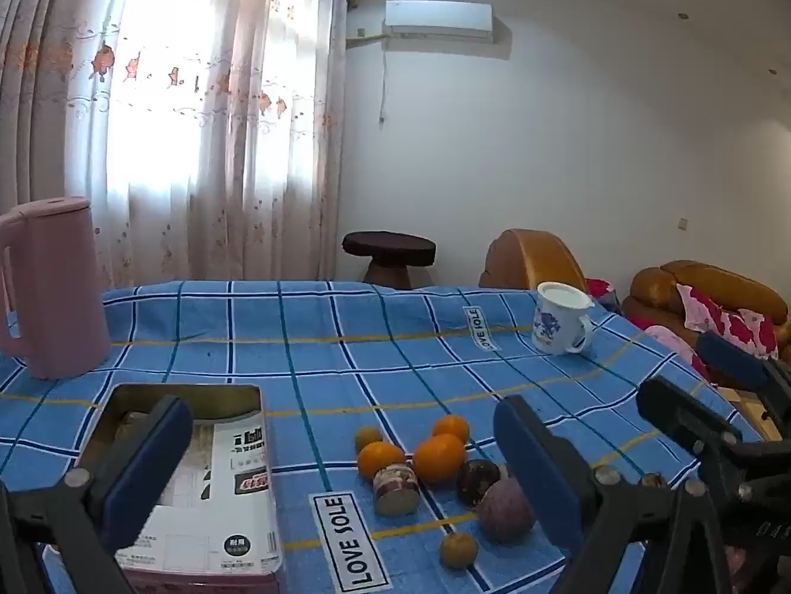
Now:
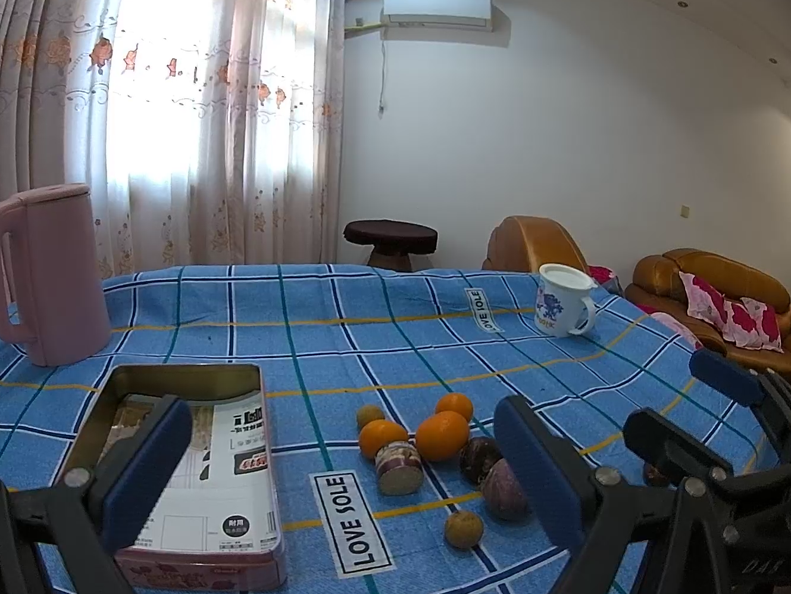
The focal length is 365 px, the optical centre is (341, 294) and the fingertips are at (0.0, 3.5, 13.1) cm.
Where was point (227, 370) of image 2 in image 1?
[227, 390]
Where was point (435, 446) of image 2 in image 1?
[432, 468]
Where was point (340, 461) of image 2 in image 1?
[338, 482]
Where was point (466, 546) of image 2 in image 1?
[461, 566]
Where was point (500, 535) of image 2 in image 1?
[494, 555]
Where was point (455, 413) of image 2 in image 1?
[452, 435]
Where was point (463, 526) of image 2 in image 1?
[458, 547]
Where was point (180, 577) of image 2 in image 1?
out of view
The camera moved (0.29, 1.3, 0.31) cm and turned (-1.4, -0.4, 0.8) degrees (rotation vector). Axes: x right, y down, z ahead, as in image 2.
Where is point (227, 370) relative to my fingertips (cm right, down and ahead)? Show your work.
In image 1: (227, 390)
Lens distortion: too large to triangulate
Depth by eye ≈ 32.8 cm
Right of the camera ≈ -10.7 cm
Down from the camera ≈ 7.2 cm
From the fingertips = (right, down, depth) − fingertips = (-10.7, 7.2, 32.8) − (0.0, 3.5, 13.1) = (-10.7, 3.7, 19.7) cm
Between the fingers? no
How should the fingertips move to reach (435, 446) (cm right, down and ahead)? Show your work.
In image 1: (432, 468)
Lens distortion: too large to triangulate
Depth by eye ≈ 26.2 cm
Right of the camera ≈ 7.4 cm
Down from the camera ≈ 11.9 cm
From the fingertips = (right, down, depth) − fingertips = (7.4, 11.9, 26.2) − (0.0, 3.5, 13.1) = (7.4, 8.4, 13.1) cm
Between the fingers? no
